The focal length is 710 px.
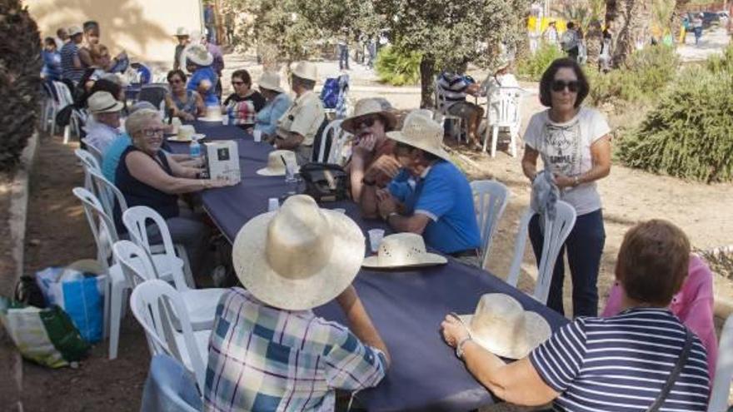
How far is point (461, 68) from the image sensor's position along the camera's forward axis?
9.08 meters

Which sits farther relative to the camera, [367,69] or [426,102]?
[367,69]

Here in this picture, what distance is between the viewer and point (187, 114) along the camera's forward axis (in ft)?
24.6

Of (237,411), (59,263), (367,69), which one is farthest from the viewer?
(367,69)

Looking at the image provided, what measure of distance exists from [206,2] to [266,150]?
2547 centimetres

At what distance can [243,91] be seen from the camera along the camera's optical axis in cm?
763

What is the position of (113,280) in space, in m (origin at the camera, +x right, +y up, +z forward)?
(-1.41, -0.41, 3.94)

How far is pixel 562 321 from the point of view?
2.50 m

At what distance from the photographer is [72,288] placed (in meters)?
3.93

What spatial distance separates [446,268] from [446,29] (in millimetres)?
5502

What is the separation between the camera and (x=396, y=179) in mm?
3924

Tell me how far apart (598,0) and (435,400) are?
87.6 ft

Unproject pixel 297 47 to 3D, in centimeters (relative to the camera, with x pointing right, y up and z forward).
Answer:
(-136, 314, 1398)

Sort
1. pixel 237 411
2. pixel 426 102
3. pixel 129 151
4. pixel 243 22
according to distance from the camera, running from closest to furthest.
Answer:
pixel 237 411
pixel 129 151
pixel 426 102
pixel 243 22

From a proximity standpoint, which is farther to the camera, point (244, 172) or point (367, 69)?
point (367, 69)

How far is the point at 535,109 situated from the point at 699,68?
4155 mm

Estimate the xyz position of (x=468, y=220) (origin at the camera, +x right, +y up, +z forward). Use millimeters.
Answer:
(499, -69, 3465)

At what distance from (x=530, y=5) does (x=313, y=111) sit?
13.3 feet

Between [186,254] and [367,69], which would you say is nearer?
[186,254]

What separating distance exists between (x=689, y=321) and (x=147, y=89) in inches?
305

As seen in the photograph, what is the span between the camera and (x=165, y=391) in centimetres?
181

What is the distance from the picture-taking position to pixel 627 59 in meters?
12.1

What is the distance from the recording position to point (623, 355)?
189 centimetres
